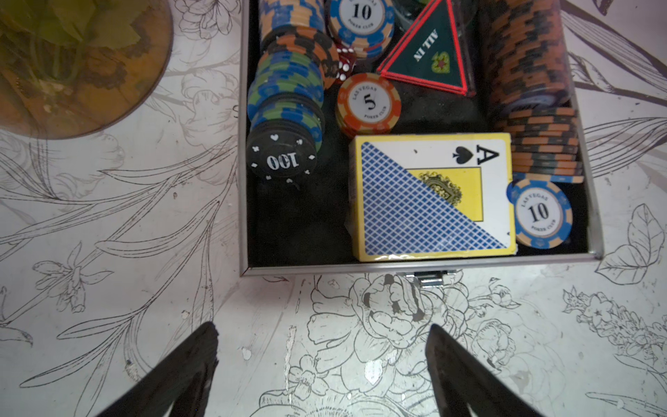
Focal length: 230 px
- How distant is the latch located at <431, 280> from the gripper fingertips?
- 6.6 cm
